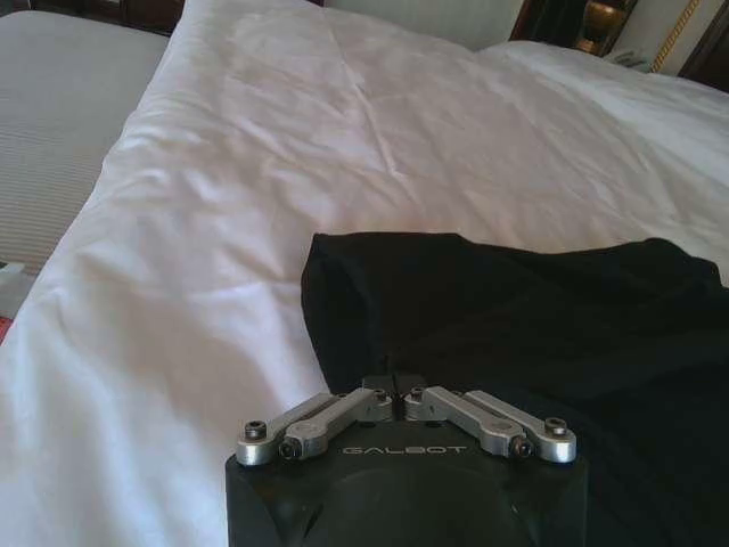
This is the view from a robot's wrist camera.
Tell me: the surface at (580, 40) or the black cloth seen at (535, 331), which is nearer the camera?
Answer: the black cloth seen at (535, 331)
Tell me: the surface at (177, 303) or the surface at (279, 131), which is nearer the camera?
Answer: the surface at (177, 303)
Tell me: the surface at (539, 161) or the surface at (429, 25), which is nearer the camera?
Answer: the surface at (539, 161)
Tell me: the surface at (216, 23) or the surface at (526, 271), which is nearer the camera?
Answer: the surface at (526, 271)
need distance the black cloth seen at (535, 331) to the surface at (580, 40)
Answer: approx. 2.706 m
